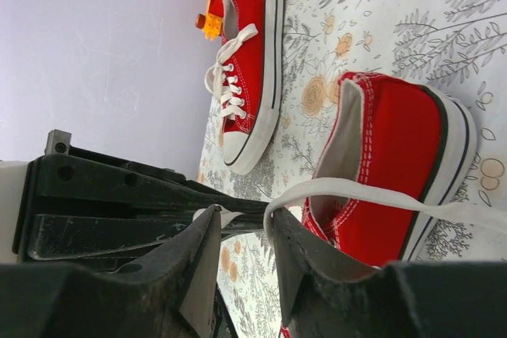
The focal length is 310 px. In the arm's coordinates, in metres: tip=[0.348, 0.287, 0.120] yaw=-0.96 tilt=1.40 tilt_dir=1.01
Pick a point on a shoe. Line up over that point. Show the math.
Shoe: at (243, 77)
Spot straight below the gripper: (339, 215)
Error right in the image ≈ -0.161 m
Error up in the image ≈ 0.186 m
Image right, in the arm's axes = (cos(yaw), sin(yaw)) = (cos(-0.96), sin(-0.96)) = (0.574, -0.819)
Image up, in the arm's axes = (-sin(yaw), cos(yaw)) = (0.819, 0.574)
Move = error right × image right + error up × image up = -0.161 × (0.574, -0.819) + 0.186 × (0.819, 0.574) = (0.060, 0.239) m
New position = tip + move = (0.348, 0.287) + (0.060, 0.239) = (0.408, 0.526) m
Length of the move = √(0.060² + 0.239²) = 0.246 m
Already lined up (within 0.02 m)? 0.246 ≥ 0.02, so no
